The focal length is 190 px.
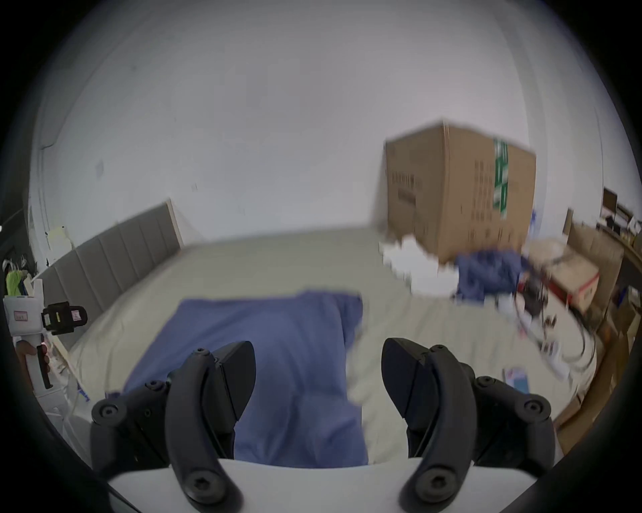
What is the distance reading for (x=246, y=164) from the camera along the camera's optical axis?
3.317 ft

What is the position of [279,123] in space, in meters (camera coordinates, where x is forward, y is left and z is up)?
(0.901, 0.242, 0.768)

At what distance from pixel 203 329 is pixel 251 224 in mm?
853

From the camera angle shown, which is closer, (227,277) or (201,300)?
(201,300)

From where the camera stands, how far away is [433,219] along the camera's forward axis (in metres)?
0.559

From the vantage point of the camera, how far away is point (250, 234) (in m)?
1.214

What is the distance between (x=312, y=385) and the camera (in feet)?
1.005

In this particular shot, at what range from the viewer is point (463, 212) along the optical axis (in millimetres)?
490

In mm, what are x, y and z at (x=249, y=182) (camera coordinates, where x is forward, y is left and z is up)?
(1063, 442, 460)

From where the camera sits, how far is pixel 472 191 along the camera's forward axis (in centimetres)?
45.5

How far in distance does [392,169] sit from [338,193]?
0.343 meters

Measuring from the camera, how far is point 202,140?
36.61 inches

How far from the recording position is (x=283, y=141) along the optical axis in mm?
951

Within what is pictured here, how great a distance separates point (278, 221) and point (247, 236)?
24.3 cm

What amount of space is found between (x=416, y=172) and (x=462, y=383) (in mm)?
760

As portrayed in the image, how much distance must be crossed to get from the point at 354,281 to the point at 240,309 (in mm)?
375

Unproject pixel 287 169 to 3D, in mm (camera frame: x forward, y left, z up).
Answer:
(1026, 196, 512)

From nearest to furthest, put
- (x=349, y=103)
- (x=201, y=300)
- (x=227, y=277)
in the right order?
(x=201, y=300), (x=227, y=277), (x=349, y=103)

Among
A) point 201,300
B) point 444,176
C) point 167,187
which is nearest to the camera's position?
point 444,176

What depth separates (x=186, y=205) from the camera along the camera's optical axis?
1127mm

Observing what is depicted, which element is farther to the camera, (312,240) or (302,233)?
(302,233)

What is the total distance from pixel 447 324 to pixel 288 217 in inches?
39.82

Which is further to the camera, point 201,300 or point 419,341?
point 201,300
